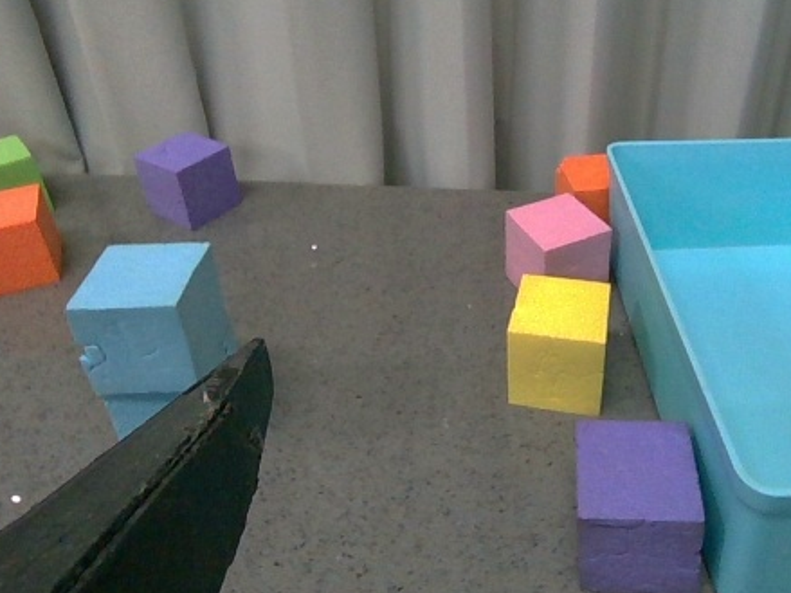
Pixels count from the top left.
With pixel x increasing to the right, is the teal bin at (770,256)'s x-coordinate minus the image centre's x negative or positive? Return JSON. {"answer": "positive"}
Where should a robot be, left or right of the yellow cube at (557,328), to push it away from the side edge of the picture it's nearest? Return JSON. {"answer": "right"}
